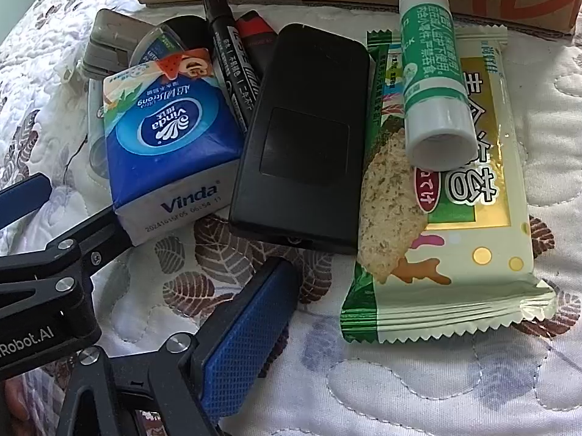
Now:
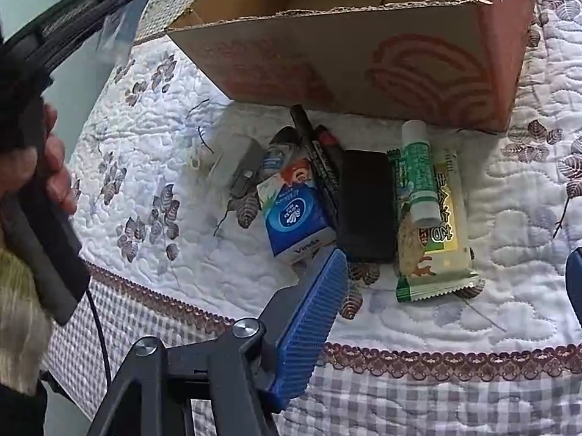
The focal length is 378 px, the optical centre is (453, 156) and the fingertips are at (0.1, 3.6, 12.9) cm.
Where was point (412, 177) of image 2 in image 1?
[413, 56]
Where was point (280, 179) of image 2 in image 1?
[155, 68]
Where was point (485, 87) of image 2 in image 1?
out of view
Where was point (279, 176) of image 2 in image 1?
[154, 65]
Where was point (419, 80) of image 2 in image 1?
out of view
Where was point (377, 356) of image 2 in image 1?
out of view
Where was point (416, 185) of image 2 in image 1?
[424, 68]
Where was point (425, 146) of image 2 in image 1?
[445, 13]
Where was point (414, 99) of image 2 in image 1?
out of view
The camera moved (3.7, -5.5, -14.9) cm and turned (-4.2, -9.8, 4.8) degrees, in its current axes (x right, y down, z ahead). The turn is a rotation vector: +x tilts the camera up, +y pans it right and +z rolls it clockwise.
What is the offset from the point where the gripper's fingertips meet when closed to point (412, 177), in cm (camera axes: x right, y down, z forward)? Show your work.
In image 1: (413, 56)
Lens distortion: small
With the camera's turn undone = (413, 56) rotated by (4.2, 9.8, -4.8) degrees = (468, 27)
Disparity in y = 27 - 177 = -150 px
Pixels from centre = 27 - 156 = -129 px
Depth = (focal length · move down - pixels from centre · move ahead) / disparity = (378 · (-5.5) - (-129) · (-14.9)) / (-150) = (-2079 - 1922.1) / (-150) = -4001.1 / (-150) = 26.7 cm
Right of the camera = (x - centre x) · depth / focal length = (412 - 453) · 26.7 / 378 = -2.9 cm
Down from the camera = (y - centre y) · depth / focal length = (177 - 156) · 26.7 / 378 = 1.5 cm
From the fingertips = (right, down, depth) - fingertips = (-2.9, 1.5, 26.7) - (0.1, 3.6, 12.9) = (-3.0, -2.1, 13.8) cm
Is that point where the fingertips would close? no
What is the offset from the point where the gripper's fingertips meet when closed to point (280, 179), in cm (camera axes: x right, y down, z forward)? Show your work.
In image 1: (155, 68)
Lens distortion: too large to triangulate
Depth by eye ≈ 28.7 cm
Right of the camera ≈ -14.2 cm
Down from the camera ≈ 1.9 cm
From the fingertips = (right, down, depth) - fingertips = (-14.2, 1.9, 28.7) - (0.1, 3.6, 12.9) = (-14.3, -1.7, 15.8) cm
Is that point where the fingertips would close? no
